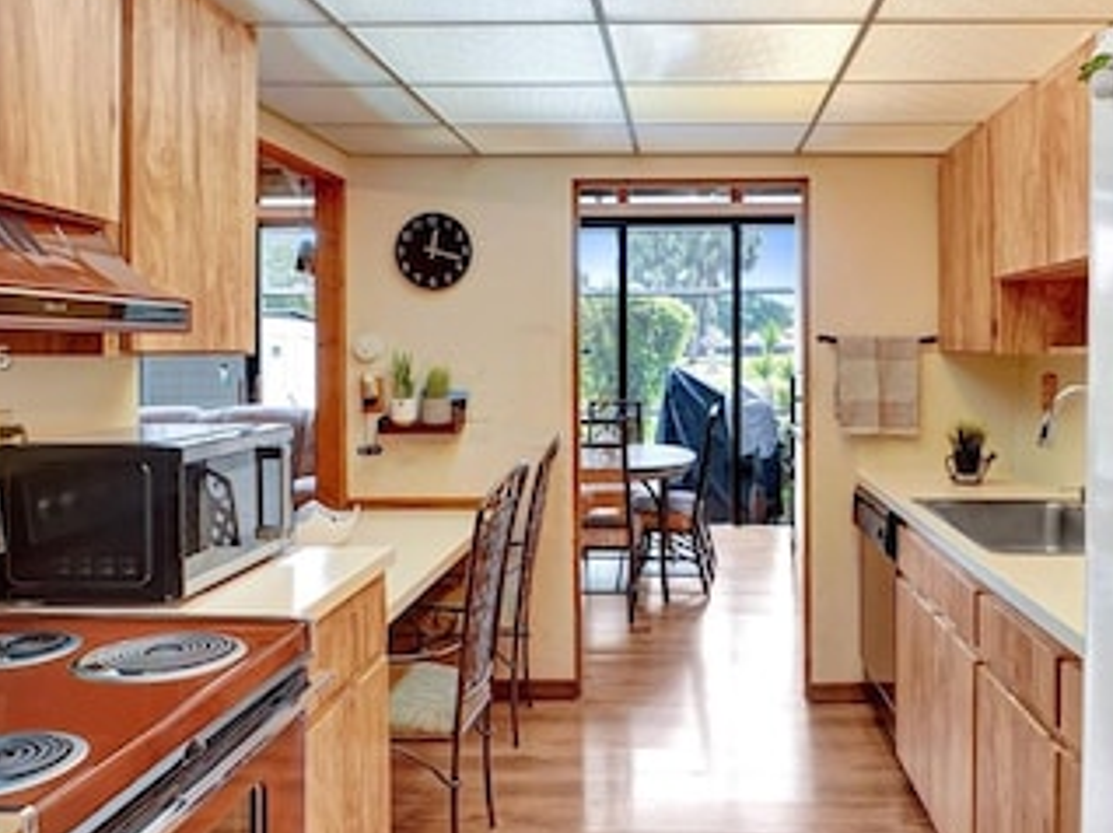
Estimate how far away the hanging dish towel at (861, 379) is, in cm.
399.6
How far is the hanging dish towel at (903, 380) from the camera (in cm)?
401.2
